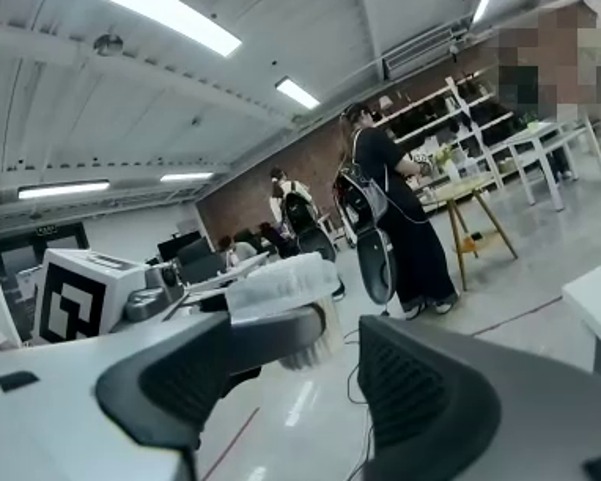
the point at (266, 404)–the container at (291, 296) distance:
1.60m.
the container at (291, 296) camera distance:
0.16m.
depth order the point at (87, 113) vs the point at (353, 112) - farther:
The point at (87, 113).
more remote of the point at (450, 315) and the point at (175, 194):
The point at (175, 194).
the point at (408, 68) depth:
3.35m.
nearer to lens (the point at (148, 167) / the point at (266, 404)):
The point at (266, 404).
Distance (the point at (353, 112), the point at (175, 194)):
4.23m.
